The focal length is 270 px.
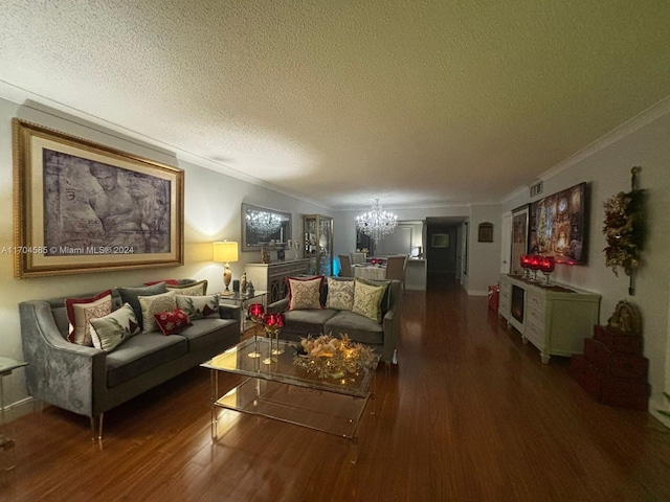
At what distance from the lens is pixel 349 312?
341cm

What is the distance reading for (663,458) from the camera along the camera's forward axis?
5.78 feet

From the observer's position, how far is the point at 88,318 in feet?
7.17

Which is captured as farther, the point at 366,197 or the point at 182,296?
the point at 366,197

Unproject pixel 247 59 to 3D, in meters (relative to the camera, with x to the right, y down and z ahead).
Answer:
(-0.53, -1.18, 1.66)

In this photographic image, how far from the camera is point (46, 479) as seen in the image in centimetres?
154

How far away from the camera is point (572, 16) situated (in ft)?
4.31

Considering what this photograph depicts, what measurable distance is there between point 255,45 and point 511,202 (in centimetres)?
645

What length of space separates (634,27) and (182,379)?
13.5 ft

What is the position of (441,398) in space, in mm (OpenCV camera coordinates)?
(937, 1306, 2391)

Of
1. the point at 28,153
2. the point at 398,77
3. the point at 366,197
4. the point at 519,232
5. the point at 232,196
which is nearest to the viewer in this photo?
the point at 398,77

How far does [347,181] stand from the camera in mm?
4875

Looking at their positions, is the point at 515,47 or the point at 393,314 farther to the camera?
the point at 393,314

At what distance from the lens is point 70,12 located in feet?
4.41

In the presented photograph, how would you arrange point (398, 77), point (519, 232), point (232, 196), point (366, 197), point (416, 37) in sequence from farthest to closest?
1. point (366, 197)
2. point (519, 232)
3. point (232, 196)
4. point (398, 77)
5. point (416, 37)

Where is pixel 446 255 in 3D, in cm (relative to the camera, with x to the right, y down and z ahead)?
(484, 20, 1178)

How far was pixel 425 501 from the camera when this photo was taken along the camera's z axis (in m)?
1.42

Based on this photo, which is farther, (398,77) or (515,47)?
(398,77)

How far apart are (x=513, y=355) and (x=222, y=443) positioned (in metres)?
3.34

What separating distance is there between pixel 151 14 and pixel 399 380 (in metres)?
3.23

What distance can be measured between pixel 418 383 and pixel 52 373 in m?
2.97

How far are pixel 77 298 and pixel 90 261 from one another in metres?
0.42

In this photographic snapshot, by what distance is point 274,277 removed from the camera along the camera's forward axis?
4.84m
